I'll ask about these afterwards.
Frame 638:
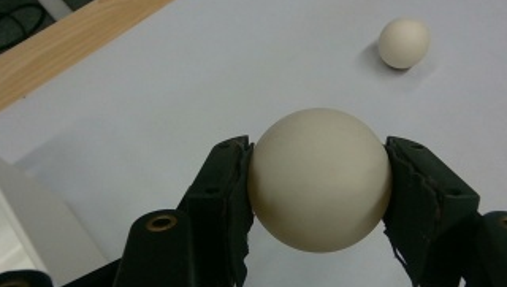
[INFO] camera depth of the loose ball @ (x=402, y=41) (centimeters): 25.7
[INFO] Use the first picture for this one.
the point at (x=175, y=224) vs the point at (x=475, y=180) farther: point at (x=475, y=180)
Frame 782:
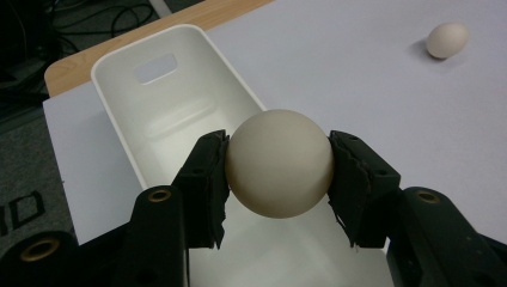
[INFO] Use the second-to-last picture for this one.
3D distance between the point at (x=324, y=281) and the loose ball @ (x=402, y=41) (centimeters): 18.6
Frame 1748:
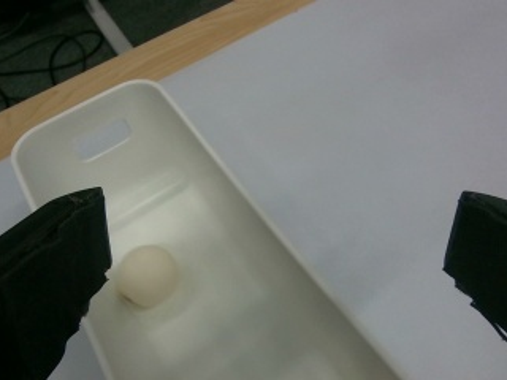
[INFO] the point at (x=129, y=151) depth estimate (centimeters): 25.7
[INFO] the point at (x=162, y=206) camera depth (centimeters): 27.8
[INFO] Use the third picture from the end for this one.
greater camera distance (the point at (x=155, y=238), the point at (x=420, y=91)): point at (x=420, y=91)
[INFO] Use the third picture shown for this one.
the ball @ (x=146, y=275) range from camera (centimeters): 24.3
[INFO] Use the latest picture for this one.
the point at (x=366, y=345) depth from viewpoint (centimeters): 14.0
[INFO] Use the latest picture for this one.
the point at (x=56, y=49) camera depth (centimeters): 144.2
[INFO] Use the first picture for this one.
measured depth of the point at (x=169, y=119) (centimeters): 28.7
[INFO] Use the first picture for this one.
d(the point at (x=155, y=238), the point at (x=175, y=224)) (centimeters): 0.5
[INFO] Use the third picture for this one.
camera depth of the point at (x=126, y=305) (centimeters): 23.9
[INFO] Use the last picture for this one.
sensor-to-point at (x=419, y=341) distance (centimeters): 22.0
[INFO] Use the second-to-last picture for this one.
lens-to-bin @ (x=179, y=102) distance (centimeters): 28.8
